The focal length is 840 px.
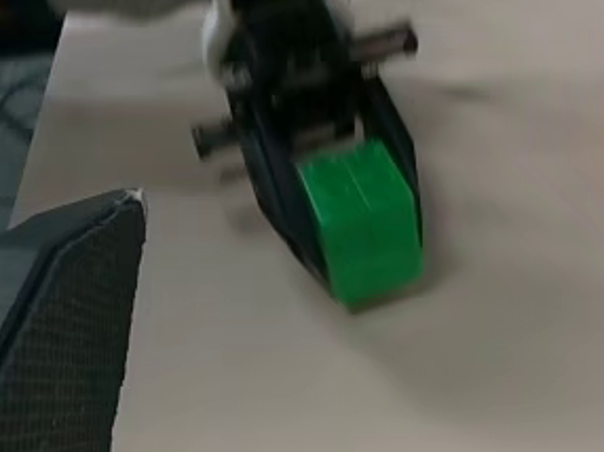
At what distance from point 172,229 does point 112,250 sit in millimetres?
257

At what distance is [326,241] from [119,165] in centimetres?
14.5

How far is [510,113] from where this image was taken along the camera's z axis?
35.9 centimetres

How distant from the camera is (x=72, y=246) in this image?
8.0 centimetres

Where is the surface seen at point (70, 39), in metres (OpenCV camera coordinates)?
(-0.129, -0.105, 0.467)

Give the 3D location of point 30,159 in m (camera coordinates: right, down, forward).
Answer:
(-0.126, -0.032, 0.397)

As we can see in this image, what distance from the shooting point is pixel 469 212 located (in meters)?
0.322

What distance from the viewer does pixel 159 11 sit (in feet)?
1.212

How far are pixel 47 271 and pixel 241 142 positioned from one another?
24.1cm

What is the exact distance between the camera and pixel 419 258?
28.7 centimetres

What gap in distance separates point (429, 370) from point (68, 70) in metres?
0.270

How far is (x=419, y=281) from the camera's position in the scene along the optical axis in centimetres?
30.3

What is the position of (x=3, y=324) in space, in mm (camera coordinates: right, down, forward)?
(-24, 8, 69)

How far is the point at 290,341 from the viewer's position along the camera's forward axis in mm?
293

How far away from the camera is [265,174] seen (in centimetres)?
30.0

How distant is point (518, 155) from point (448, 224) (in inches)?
1.88

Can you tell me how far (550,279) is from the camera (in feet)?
0.958

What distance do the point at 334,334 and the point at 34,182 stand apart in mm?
170
